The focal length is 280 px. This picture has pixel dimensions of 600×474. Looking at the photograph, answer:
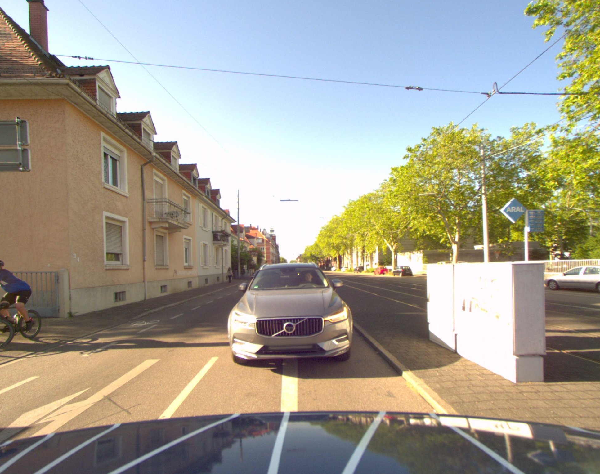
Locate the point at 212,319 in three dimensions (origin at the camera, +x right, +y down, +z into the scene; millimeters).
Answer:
(-3016, 2808, 9235)

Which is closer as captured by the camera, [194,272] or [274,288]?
[274,288]

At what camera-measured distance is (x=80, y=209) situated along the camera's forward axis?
9.70 meters

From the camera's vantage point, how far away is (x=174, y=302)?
1345 cm

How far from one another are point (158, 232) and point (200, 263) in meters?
7.25

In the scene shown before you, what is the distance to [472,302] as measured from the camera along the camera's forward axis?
3938mm

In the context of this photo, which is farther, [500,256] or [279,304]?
[500,256]

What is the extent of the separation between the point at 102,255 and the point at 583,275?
75.2ft

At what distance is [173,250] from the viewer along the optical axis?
1726 centimetres

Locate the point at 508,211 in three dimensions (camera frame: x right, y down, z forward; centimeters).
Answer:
(1728, -199, 2484)

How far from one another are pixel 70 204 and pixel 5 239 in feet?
7.57

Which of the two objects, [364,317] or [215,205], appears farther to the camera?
[215,205]

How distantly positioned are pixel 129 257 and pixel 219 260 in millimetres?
16345

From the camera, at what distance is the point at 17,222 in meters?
8.90

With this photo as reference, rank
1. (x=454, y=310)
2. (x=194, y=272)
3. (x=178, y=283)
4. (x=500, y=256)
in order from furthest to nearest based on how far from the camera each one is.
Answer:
(x=500, y=256) > (x=194, y=272) > (x=178, y=283) > (x=454, y=310)

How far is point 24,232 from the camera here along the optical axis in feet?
29.2

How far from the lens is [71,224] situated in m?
9.22

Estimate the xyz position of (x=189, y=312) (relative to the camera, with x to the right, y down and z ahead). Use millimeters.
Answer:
(-4513, 3055, 10961)

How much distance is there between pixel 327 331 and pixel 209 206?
23.8 m

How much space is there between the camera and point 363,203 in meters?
50.0

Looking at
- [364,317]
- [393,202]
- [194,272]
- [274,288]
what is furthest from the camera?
[393,202]

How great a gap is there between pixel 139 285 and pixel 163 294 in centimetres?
264

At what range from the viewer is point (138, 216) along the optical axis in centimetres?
1342
